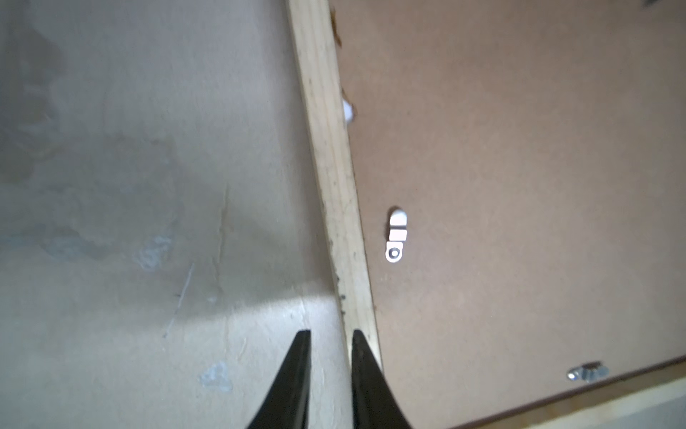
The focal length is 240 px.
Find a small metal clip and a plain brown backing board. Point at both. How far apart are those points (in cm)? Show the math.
Small metal clip: pixel (398, 216), depth ≈ 11.9 cm
Plain brown backing board: pixel (518, 128), depth ≈ 12.2 cm
Gap across the image ≈ 7.4 cm
Depth gap = 12.2 − 11.9 = 0.3 cm
Distance = √(gap across the image² + depth gap²) = √(7.4² + 0.3²) = 7.4 cm
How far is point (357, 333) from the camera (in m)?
0.090
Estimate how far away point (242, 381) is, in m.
0.130
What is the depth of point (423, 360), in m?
0.139
